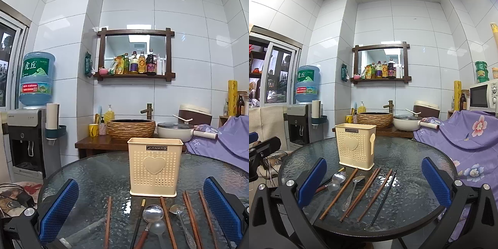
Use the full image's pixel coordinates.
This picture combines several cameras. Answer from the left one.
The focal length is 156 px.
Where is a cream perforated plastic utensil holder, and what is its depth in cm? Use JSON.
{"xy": [154, 169], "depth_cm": 40.2}
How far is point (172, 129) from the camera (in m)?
1.06
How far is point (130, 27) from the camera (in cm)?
135.5
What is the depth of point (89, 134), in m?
1.36
